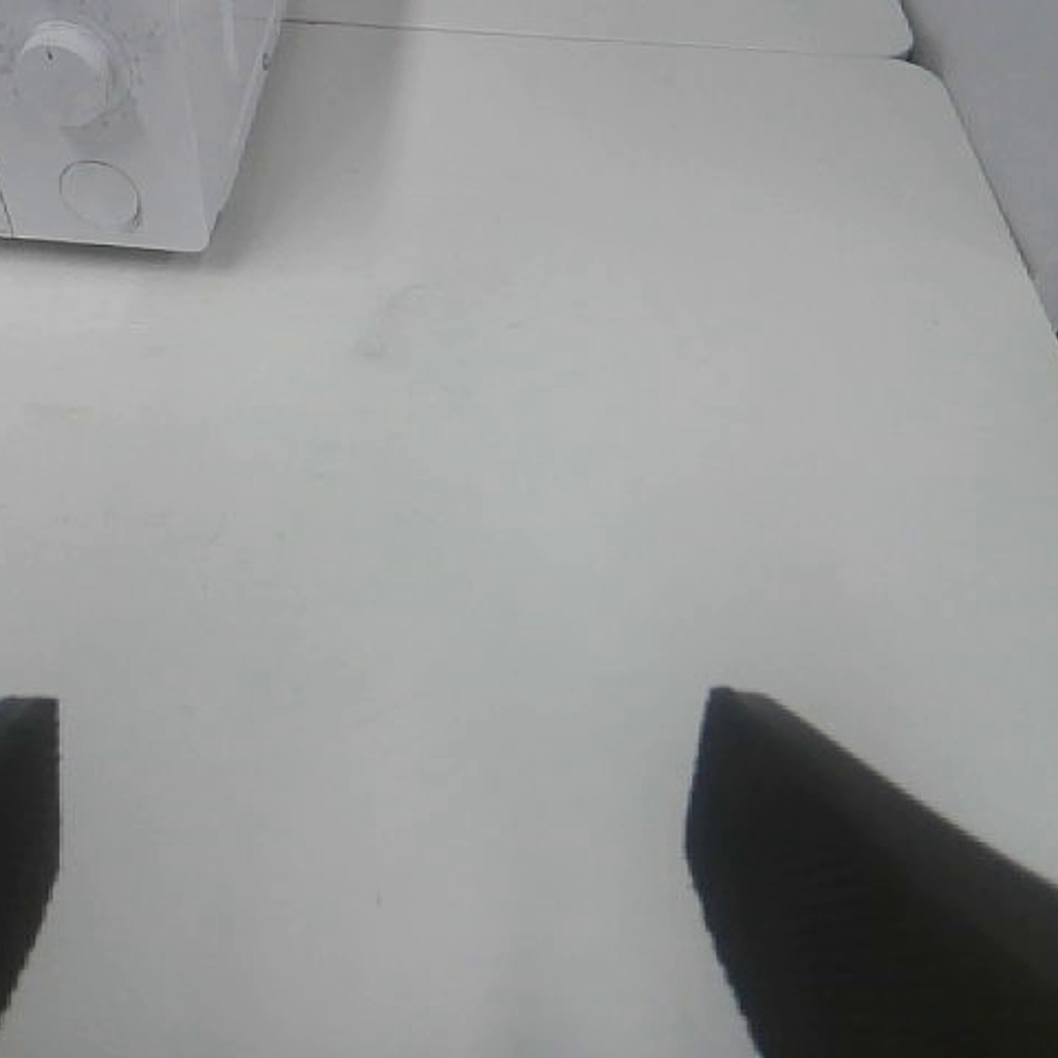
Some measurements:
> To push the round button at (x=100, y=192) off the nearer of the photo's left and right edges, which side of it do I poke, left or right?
right
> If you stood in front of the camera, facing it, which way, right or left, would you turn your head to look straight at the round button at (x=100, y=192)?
right
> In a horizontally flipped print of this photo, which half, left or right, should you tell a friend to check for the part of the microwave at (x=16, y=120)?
right
